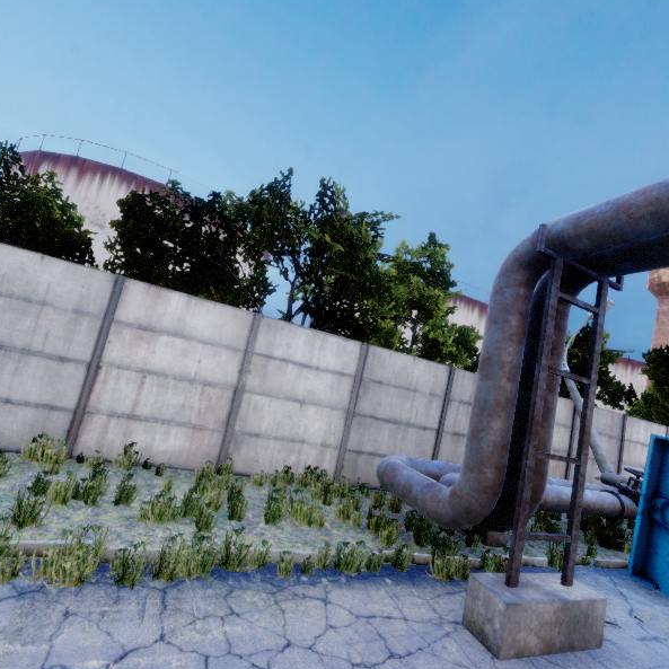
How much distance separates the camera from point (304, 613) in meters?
3.94

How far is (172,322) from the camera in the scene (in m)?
7.99

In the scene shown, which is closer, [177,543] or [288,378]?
[177,543]

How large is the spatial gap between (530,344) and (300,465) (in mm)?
5971

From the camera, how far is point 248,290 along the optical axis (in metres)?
10.6

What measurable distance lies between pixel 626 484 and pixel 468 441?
783 centimetres

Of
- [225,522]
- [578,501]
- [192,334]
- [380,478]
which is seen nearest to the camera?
[578,501]

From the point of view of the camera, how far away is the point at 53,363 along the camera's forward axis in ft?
23.5

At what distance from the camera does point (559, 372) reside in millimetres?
4677

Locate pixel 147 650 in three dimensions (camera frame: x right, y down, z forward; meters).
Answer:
(-1.57, 2.66, 3.06)

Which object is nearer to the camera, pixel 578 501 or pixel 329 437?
pixel 578 501

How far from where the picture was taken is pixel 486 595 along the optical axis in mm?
4094

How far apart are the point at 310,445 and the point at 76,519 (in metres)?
4.99

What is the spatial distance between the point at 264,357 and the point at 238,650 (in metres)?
5.96

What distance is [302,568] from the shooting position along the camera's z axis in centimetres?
472

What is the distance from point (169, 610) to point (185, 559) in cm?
65

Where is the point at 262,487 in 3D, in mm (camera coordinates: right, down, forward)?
(-1555, 3333, 7841)

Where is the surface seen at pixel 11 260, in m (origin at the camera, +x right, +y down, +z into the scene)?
(-6.10, -1.40, 7.02)

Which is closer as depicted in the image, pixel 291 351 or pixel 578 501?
pixel 578 501

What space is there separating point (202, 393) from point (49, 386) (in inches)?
109

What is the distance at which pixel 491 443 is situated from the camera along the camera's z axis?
4.89 meters

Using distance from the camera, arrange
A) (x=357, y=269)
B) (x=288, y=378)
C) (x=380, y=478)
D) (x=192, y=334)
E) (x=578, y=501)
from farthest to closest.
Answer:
(x=357, y=269) → (x=288, y=378) → (x=192, y=334) → (x=380, y=478) → (x=578, y=501)

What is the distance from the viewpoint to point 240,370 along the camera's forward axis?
8.47 meters
